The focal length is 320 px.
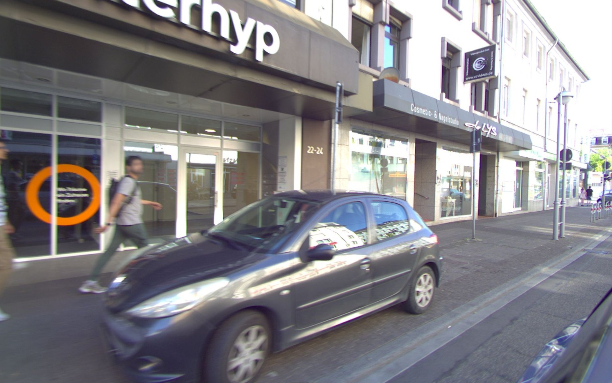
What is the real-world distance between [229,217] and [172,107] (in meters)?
4.65

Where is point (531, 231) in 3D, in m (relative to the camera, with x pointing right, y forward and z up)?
(7.80, 10.74, -1.42)

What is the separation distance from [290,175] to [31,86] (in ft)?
17.0

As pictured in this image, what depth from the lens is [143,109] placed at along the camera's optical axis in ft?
23.2

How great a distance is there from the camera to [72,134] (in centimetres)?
593

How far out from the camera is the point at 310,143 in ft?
25.5

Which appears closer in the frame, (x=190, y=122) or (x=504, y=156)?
(x=190, y=122)

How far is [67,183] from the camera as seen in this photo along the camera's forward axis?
5.99m

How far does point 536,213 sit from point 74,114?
21.2 metres

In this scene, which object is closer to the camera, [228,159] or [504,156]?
[228,159]

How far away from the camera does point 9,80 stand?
536cm

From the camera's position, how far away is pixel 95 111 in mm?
6758

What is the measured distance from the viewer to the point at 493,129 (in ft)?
36.8

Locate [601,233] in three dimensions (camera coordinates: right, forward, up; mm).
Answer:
(10479, 11065, -1526)

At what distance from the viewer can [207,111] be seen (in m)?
7.57

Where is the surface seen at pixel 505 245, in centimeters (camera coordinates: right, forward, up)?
(522, 813, -143)

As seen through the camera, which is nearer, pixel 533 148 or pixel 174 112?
pixel 174 112

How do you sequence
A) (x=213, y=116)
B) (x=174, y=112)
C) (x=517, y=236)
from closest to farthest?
(x=174, y=112), (x=213, y=116), (x=517, y=236)

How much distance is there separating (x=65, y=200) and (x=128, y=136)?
1631mm

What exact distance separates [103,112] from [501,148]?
15963 mm

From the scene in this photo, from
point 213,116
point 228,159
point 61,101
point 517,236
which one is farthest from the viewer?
point 228,159

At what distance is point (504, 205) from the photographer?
53.3 ft

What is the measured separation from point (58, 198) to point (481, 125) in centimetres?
1177
